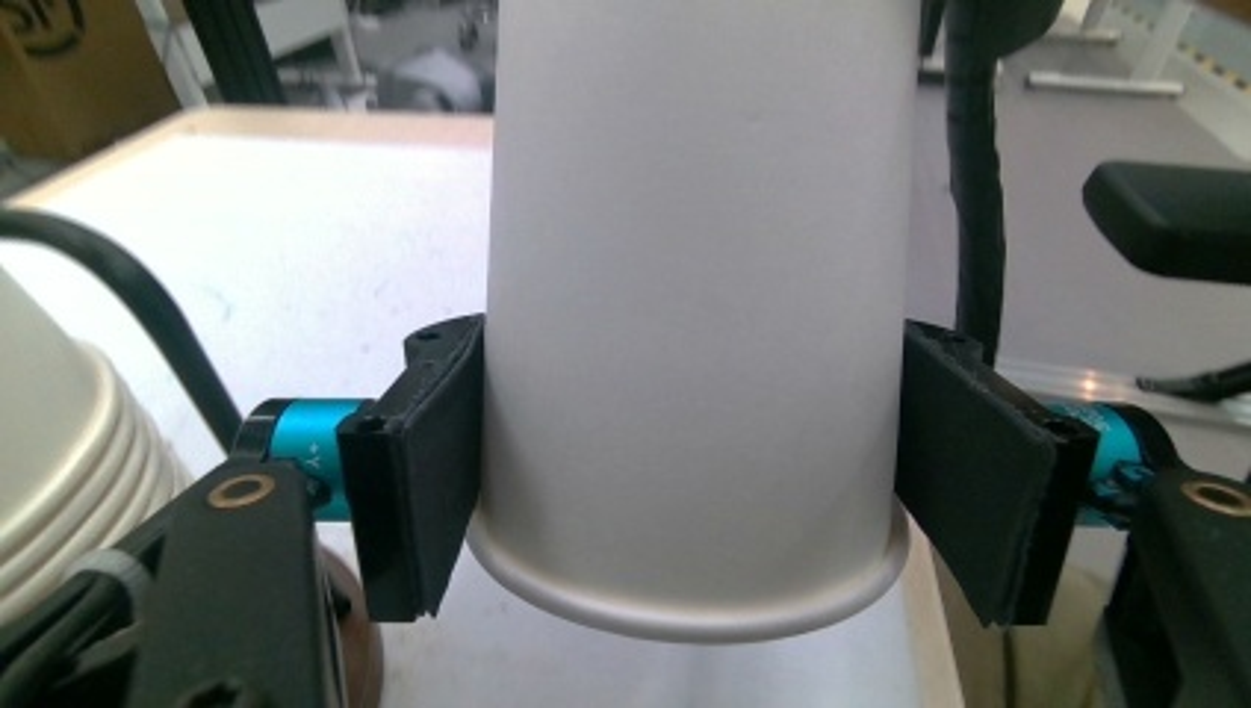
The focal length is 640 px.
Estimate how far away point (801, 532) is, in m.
0.082
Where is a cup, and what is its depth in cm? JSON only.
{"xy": [694, 296], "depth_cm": 7.6}
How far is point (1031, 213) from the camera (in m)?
1.803
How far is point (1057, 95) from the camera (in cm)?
258.7
